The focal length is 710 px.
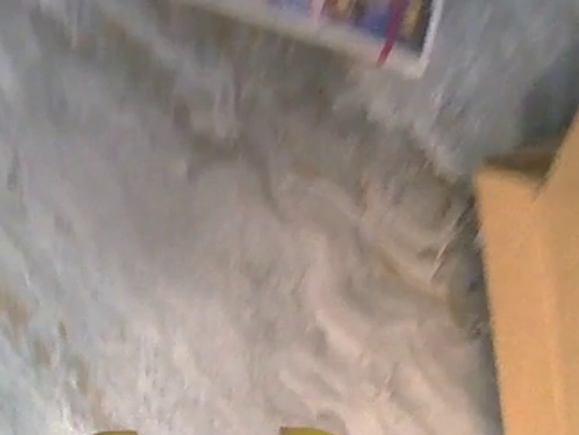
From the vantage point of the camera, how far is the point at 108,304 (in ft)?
0.719

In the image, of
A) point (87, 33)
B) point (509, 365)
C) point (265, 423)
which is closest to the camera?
point (87, 33)

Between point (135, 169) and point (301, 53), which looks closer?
point (135, 169)

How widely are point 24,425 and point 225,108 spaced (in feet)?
0.389

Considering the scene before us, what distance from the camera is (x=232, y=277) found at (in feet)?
0.786

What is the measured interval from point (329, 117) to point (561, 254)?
0.086 meters

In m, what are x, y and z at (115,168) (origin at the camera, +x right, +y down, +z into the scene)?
(-0.054, -0.015, 0.213)

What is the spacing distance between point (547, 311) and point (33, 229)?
17.2 centimetres

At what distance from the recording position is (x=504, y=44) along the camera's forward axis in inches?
11.01

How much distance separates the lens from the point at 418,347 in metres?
0.285

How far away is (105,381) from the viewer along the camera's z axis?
223 millimetres

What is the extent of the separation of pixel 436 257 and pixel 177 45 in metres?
0.131

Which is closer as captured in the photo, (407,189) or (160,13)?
(160,13)

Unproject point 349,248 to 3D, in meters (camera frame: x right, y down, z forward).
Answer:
(0.021, 0.011, 0.261)

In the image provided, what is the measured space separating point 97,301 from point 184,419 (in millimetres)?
54

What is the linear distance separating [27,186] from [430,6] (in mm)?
141

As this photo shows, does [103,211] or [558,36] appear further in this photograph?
[558,36]

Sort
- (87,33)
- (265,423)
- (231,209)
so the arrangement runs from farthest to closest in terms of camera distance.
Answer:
1. (265,423)
2. (231,209)
3. (87,33)

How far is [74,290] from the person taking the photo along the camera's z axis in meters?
0.213

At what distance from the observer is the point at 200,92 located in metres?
0.222

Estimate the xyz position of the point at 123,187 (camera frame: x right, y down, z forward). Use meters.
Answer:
(-0.052, -0.009, 0.215)

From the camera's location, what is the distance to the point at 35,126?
0.199 meters

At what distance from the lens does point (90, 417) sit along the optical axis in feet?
0.732
